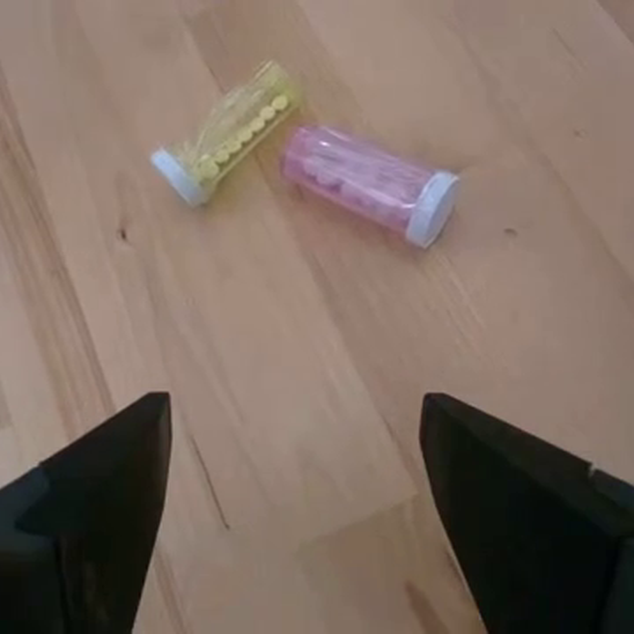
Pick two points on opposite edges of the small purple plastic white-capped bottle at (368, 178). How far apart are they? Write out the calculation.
Real size ≈ 2.3 cm
Opposite edges: (353, 210), (382, 152)
Size in pixels = √((382 - 353)² + (210 - 152)²) = 65 px
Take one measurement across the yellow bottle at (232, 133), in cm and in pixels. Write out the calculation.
Real size ≈ 2.2 cm
Opposite edges: (213, 110), (247, 152)
Size in pixels = √((247 - 213)² + (152 - 110)²) = 54 px
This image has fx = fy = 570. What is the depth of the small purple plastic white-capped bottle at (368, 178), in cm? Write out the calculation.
Distance = focal length · real size / size in pixels = 570 · 2.3 / 65 = 20.2 cm
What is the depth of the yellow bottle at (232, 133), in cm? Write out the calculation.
Distance = focal length · real size / size in pixels = 570 · 2.2 / 54 = 23.2 cm
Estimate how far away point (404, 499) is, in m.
0.19
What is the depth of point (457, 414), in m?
0.10
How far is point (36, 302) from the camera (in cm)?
25.3
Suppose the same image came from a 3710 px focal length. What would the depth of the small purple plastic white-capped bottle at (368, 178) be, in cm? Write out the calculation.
Distance = focal length · real size / size in pixels = 3710 · 2.3 / 65 = 131.3 cm
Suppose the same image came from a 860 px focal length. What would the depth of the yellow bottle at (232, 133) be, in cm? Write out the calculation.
Distance = focal length · real size / size in pixels = 860 · 2.2 / 54 = 35.0 cm
